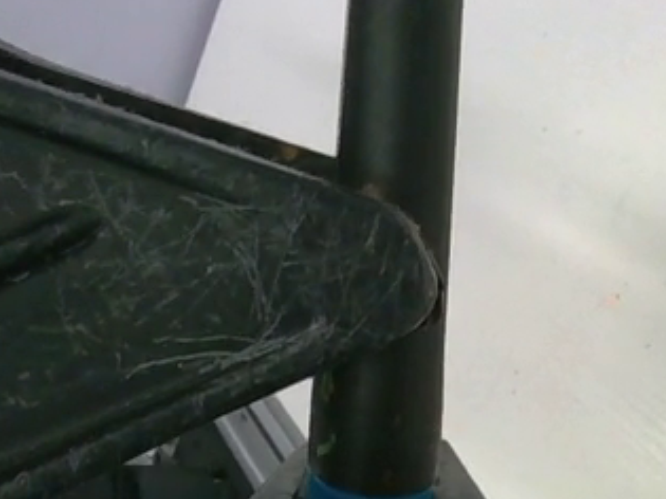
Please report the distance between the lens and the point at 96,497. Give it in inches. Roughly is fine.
About 16 in.
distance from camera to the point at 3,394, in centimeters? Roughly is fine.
Around 9 cm.
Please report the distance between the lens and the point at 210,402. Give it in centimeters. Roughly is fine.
About 9 cm.
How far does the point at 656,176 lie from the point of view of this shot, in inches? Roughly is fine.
Its depth is about 12 in.
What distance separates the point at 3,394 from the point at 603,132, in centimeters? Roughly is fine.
The distance is about 28 cm.
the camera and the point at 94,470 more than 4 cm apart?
Yep.
